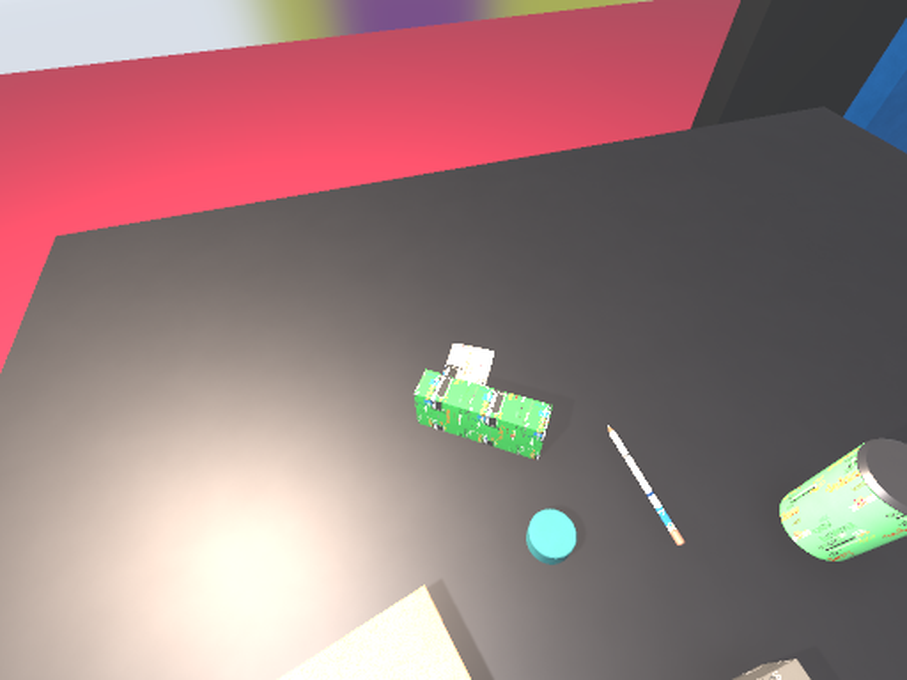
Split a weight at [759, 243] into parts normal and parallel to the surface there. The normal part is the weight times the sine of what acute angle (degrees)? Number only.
90
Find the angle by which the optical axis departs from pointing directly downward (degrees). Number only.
39
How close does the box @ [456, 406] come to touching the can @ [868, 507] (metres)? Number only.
0.236
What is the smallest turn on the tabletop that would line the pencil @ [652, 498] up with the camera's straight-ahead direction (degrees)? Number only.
18
